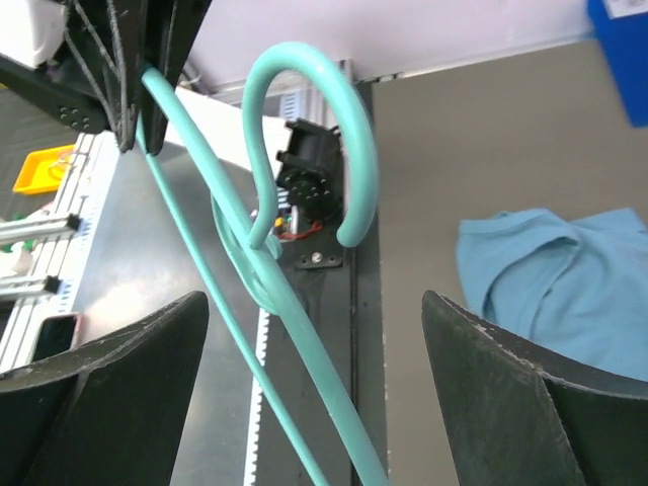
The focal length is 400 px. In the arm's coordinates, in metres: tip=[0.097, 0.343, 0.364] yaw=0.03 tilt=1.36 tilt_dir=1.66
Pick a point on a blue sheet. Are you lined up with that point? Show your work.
Blue sheet: pixel (561, 282)
Going straight down, the gripper lands at: (393, 403)
Error right in the picture ≈ 0.190 m
Error up in the picture ≈ 0.110 m
Picture right, in the arm's axes = (cos(yaw), sin(yaw)) = (cos(0.03), sin(0.03)) = (1.000, 0.030)
Picture up, in the arm's axes = (-sin(yaw), cos(yaw)) = (-0.030, 1.000)
Move = error right · picture right + error up · picture up = 0.190 · (1.000, 0.030) + 0.110 · (-0.030, 1.000) = (0.187, 0.116) m
Target = tip + move = (0.097, 0.343) + (0.187, 0.116) = (0.284, 0.459) m
Length of the move = √(0.187² + 0.116²) = 0.220 m
Lined up (within 0.02 m)? 0.220 ≥ 0.02, so no
